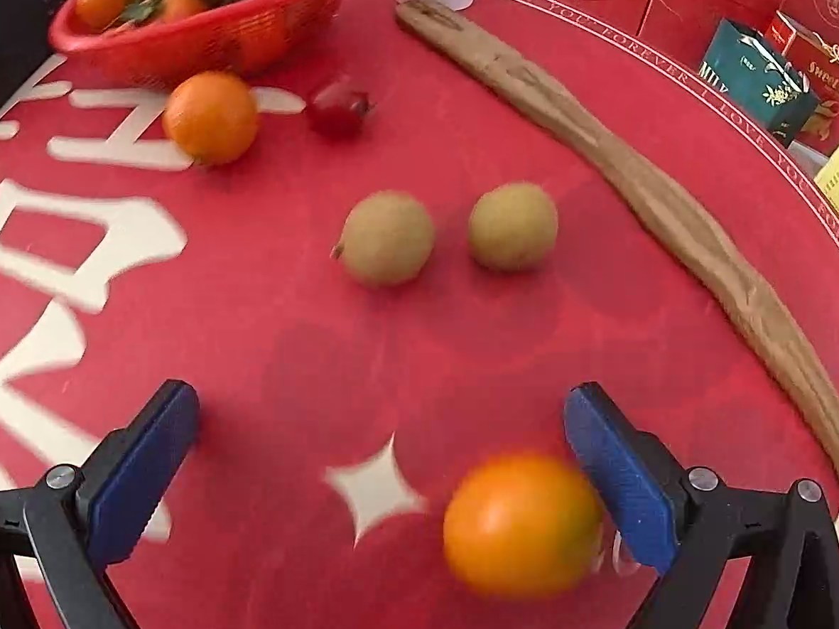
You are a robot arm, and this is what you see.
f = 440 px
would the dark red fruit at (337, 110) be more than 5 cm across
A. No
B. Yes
A.
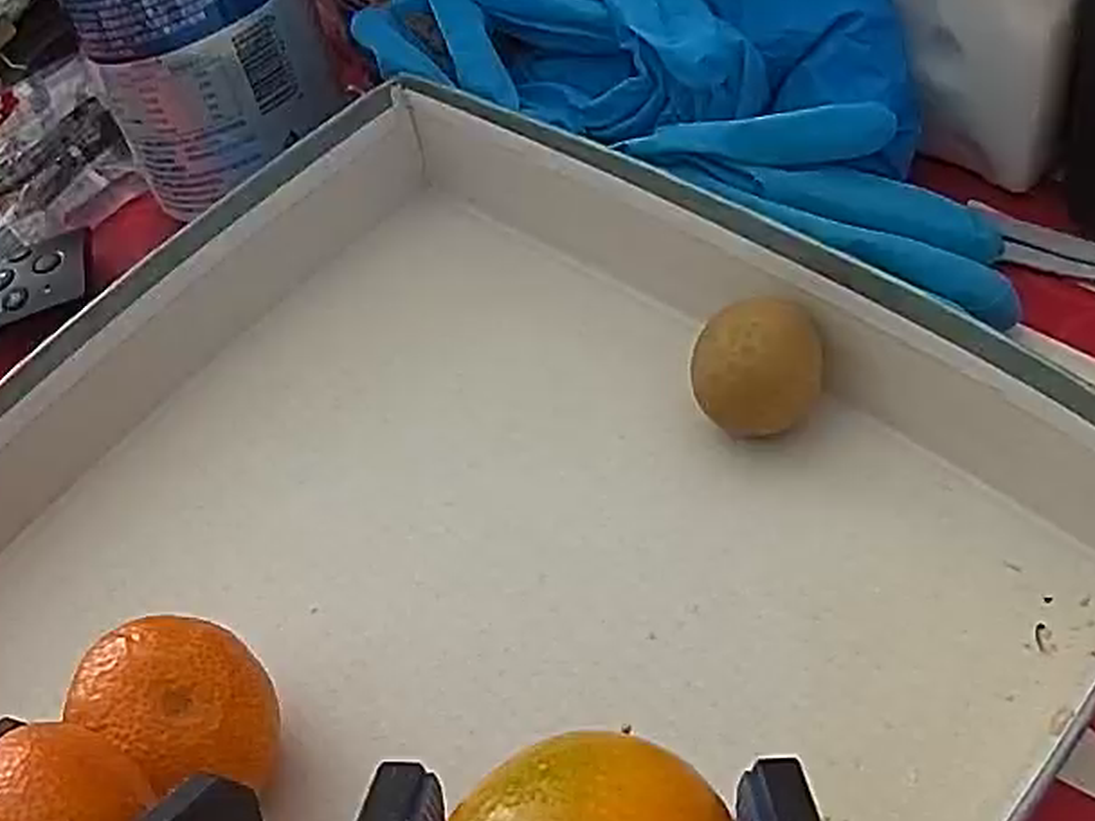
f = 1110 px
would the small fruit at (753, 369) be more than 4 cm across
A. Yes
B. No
B.
